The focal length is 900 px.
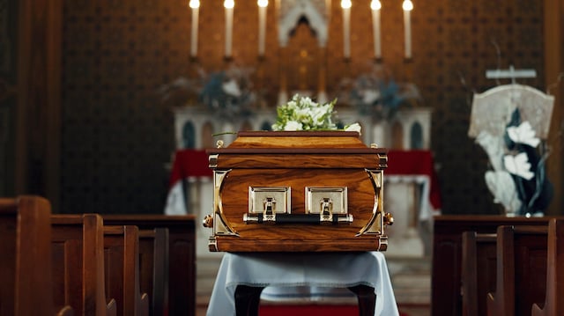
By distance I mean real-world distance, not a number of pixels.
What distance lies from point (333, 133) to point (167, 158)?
6.49m

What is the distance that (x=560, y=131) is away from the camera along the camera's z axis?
9.59 m

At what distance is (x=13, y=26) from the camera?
28.8 ft

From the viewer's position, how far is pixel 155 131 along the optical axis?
33.0 feet

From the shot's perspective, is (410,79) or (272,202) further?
(410,79)

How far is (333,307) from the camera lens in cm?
701

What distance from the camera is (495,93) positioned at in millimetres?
6848

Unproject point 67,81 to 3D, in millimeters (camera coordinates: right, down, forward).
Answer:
(-2429, -868, 10141)

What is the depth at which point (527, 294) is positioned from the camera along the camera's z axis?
3.67 m

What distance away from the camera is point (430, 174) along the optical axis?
8.22m

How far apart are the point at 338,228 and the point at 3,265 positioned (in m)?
1.36

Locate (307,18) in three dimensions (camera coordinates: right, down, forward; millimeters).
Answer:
(284, -1584, 10125)

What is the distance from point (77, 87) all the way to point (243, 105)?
81.5 inches

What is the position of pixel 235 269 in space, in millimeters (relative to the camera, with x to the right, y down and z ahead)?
(-183, 444, 3551)

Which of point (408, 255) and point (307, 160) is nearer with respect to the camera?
point (307, 160)

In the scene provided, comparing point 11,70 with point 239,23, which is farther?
point 239,23

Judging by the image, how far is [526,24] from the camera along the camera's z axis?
33.7ft

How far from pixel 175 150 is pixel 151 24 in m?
1.75

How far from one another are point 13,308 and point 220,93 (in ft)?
22.7

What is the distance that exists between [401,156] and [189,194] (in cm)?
201

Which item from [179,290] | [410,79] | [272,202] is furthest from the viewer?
[410,79]

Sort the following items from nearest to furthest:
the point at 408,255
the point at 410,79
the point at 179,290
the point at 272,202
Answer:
the point at 272,202, the point at 179,290, the point at 408,255, the point at 410,79

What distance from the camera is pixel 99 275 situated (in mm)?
3256
